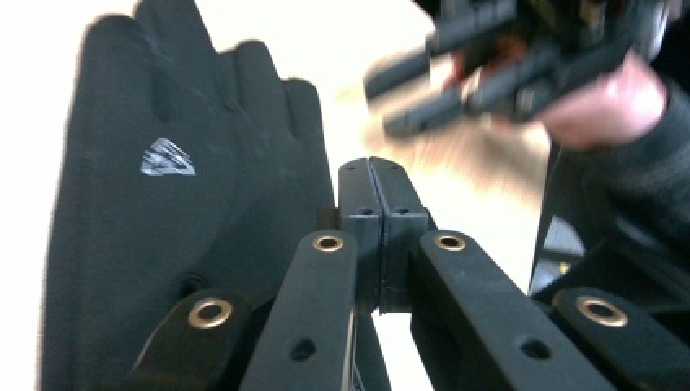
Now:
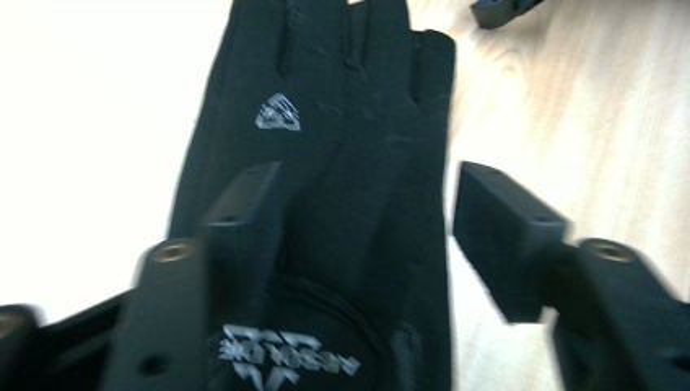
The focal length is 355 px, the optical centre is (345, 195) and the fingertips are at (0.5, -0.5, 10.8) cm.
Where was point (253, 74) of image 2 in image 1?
[127, 120]
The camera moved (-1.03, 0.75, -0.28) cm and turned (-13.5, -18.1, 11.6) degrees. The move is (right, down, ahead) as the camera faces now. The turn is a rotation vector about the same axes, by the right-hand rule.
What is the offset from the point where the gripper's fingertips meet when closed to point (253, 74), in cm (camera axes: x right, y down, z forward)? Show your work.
Match in image 1: (127, 120)
Lens distortion: too large to triangulate
Depth ≈ 16.5 cm
Right of the camera = (x - centre x) · depth / focal length = (253 - 345) · 16.5 / 355 = -4.3 cm
Down from the camera = (y - centre y) · depth / focal length = (74 - 195) · 16.5 / 355 = -5.6 cm
From the fingertips = (right, down, depth) - fingertips = (-4.3, -5.6, 16.5) - (0.5, -0.5, 10.8) = (-4.8, -5.1, 5.7) cm
Is that point where the fingertips would close? no
